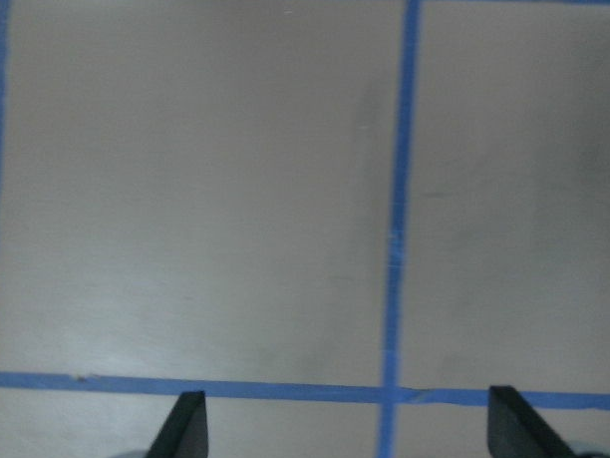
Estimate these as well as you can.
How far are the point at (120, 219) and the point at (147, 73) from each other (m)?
0.088 meters.
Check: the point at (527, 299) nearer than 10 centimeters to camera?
Nope.
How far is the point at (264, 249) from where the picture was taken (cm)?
27.5 centimeters.
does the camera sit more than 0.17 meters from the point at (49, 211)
Yep.
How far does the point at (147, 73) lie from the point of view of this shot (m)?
0.275 meters.
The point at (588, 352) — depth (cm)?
27.2 centimeters.
